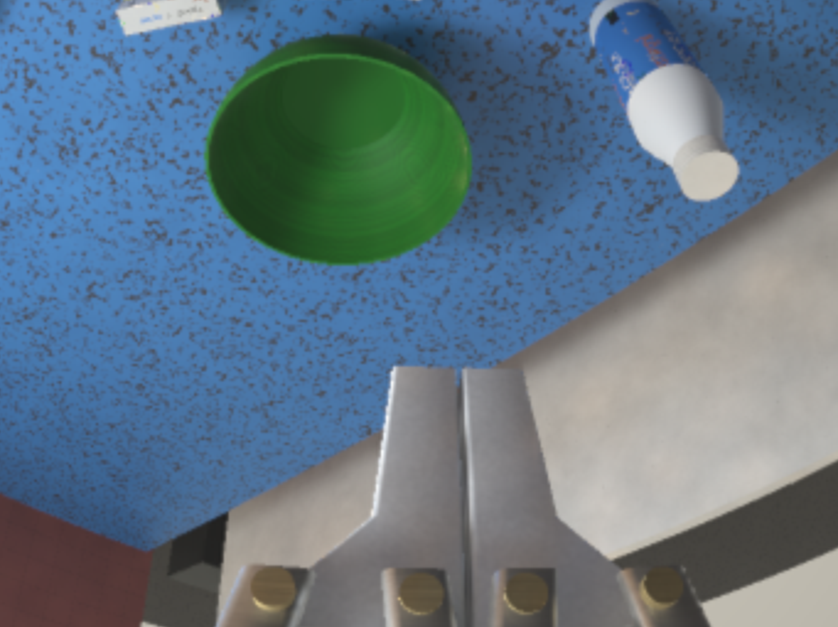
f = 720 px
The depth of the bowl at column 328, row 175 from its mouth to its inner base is 8 cm.
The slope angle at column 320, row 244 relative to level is 81°.
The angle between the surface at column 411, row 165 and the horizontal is 58°.
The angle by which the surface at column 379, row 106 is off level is 0°.
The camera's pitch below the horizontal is 40°.
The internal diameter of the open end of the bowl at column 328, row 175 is 15 cm.
